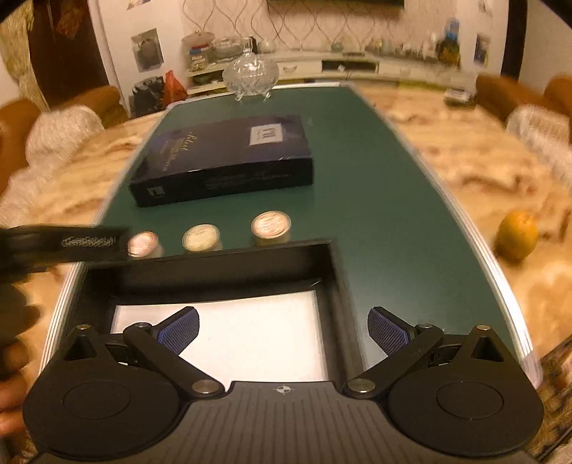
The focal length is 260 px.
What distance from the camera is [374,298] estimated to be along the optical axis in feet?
0.843

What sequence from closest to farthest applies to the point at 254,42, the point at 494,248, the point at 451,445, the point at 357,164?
the point at 451,445, the point at 494,248, the point at 357,164, the point at 254,42

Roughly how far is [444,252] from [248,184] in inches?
10.84

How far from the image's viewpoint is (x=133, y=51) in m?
1.514

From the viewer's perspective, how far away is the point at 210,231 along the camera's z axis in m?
0.303

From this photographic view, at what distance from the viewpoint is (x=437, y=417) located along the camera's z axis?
1.60 inches

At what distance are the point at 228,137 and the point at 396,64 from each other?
1979 mm

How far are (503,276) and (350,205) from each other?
239 mm

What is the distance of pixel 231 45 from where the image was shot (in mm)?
1542

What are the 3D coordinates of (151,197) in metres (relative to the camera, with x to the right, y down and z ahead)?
(-0.200, -0.073, 0.368)

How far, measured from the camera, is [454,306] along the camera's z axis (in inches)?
9.40

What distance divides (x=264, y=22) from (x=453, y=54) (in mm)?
1718

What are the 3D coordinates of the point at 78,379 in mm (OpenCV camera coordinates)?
(-52, 34, 47)

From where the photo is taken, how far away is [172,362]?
66 millimetres

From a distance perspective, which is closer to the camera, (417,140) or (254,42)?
(417,140)

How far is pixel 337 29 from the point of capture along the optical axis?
1.644 m

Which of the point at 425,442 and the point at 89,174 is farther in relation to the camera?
the point at 89,174

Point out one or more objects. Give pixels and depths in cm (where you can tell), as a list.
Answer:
- crystal lidded bowl (250, 73): 57.2 cm
- open black tray (229, 268): 24.9 cm
- dark blue box (225, 159): 35.5 cm
- orange (517, 234)
